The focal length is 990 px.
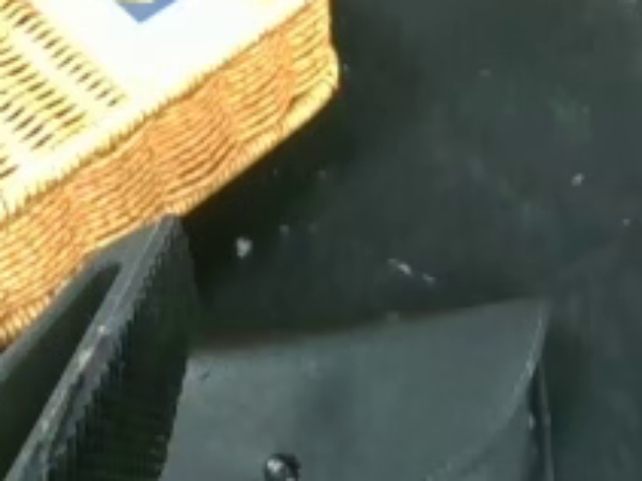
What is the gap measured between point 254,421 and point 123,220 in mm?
88

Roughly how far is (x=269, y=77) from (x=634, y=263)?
144mm

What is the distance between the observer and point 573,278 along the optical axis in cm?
34.1

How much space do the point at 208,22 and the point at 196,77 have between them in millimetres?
62

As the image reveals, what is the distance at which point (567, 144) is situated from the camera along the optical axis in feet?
1.210

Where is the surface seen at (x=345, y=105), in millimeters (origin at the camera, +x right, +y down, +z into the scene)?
(11, -52, 380)

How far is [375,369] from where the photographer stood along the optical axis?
289 millimetres

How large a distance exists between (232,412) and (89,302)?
0.182m

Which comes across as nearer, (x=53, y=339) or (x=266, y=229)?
(x=53, y=339)

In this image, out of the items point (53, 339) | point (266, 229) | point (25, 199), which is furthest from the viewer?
point (266, 229)

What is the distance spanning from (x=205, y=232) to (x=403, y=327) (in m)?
0.093

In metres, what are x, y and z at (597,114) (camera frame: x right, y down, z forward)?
(0.109, -0.050, 0.375)

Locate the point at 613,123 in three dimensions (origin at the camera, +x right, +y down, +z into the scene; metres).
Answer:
(0.115, -0.046, 0.373)

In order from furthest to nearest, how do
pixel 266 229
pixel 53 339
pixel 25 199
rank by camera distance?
pixel 266 229, pixel 25 199, pixel 53 339

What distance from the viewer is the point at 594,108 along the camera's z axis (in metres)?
0.377

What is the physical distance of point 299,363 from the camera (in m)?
0.290

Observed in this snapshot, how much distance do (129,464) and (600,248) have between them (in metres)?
0.271

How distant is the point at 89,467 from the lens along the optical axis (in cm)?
9.5

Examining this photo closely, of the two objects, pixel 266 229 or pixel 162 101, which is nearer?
pixel 162 101

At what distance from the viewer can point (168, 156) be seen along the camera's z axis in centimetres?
33.0

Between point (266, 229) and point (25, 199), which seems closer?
point (25, 199)

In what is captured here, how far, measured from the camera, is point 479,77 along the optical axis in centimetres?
38.5

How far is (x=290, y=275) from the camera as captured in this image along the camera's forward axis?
1.134 ft
